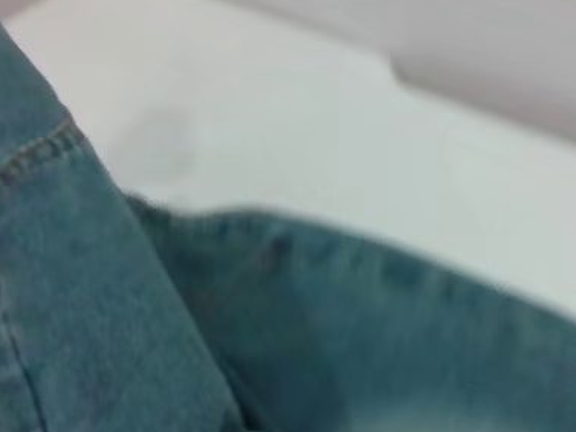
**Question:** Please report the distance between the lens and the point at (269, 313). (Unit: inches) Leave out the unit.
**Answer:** 19.7

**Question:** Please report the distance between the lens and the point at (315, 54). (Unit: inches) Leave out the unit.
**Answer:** 27.7

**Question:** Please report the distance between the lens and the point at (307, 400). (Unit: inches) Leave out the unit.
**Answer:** 17.8

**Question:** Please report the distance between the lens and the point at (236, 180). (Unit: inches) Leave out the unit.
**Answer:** 24.0

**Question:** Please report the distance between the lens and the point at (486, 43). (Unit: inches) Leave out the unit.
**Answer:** 23.1

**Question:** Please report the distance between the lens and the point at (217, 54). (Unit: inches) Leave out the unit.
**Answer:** 29.0

